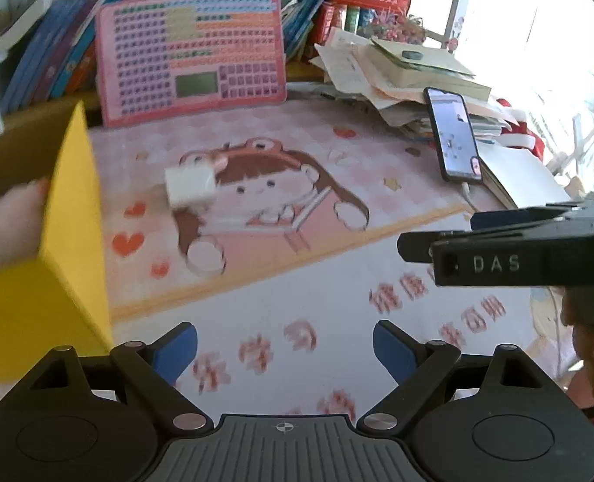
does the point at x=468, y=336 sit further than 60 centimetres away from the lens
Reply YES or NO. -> NO
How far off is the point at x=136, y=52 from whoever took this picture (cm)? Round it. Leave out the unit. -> 40
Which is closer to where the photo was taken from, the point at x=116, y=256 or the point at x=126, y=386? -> point at x=126, y=386
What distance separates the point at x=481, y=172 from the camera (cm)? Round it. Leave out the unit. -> 43
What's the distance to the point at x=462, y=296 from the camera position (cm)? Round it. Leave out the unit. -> 29
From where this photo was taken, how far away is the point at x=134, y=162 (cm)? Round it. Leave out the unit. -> 38
